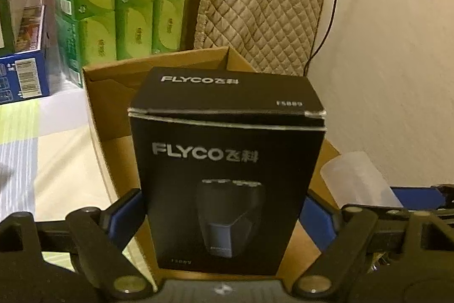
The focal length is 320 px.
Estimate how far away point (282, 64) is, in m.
0.897
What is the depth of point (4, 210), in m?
0.318
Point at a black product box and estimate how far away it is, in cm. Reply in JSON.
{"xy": [227, 146], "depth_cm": 10.6}
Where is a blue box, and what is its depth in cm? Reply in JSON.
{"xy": [12, 78], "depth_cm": 43.8}
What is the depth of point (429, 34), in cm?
60.0
